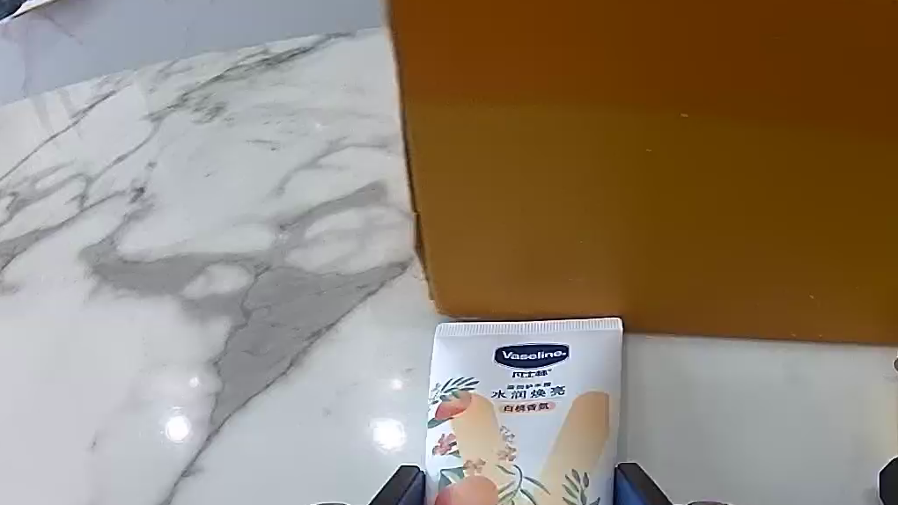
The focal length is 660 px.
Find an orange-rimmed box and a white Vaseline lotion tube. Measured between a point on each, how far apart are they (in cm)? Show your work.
Orange-rimmed box: at (668, 116), depth ≈ 15.0 cm
White Vaseline lotion tube: at (521, 406), depth ≈ 16.3 cm
Difference across the image ≈ 7.9 cm
Depth difference = 16.3 − 15.0 = 1.3 cm
Straight-line distance = √(difference across the image² + depth difference²) = √(7.9² + 1.3²) = 8.0 cm
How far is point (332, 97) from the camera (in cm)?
33.5
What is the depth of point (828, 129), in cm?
14.5
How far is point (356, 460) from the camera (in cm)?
17.7
